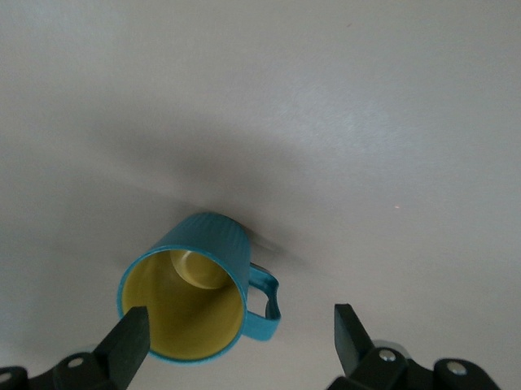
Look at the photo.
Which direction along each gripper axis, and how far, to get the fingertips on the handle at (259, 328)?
Shift 0.9 centimetres right, 3.5 centimetres down and 4.4 centimetres forward.
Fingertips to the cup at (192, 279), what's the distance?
13.3 centimetres from the fingertips.
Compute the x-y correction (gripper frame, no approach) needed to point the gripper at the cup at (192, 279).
The alignment correction needed for the cup at (192, 279) in the gripper's own frame is 5.2 centimetres left and 3.0 centimetres down.
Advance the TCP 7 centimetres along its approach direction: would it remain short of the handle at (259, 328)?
No.
